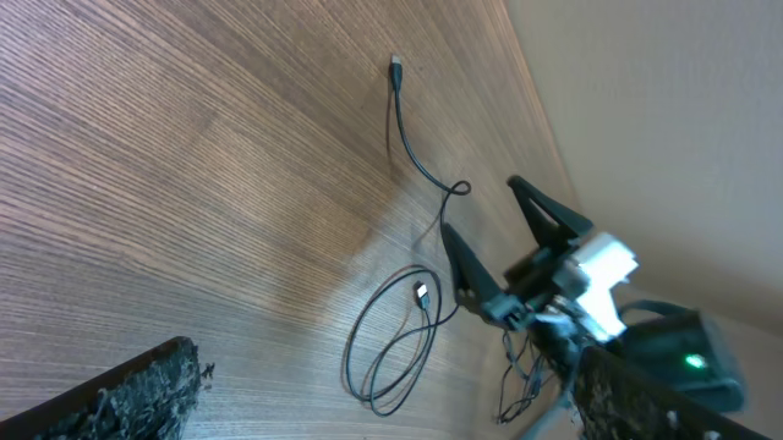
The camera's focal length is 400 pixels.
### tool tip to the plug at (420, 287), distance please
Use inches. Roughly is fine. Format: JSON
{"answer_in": 14}

